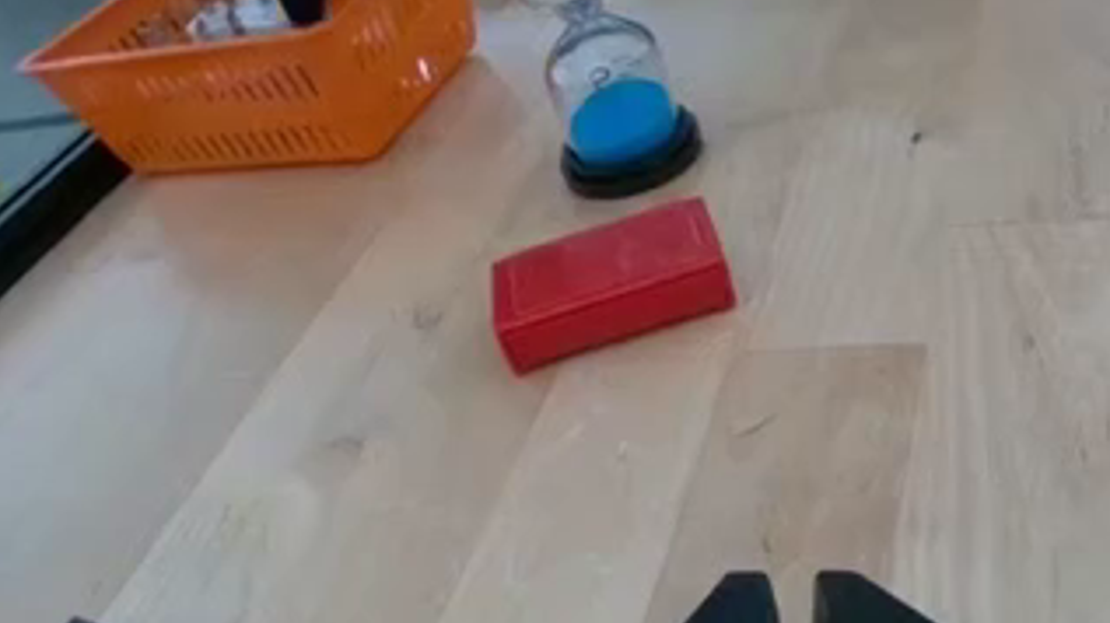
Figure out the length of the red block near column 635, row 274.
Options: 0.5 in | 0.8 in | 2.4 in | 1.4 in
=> 2.4 in
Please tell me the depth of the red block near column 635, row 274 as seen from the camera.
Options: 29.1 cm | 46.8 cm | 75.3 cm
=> 29.1 cm
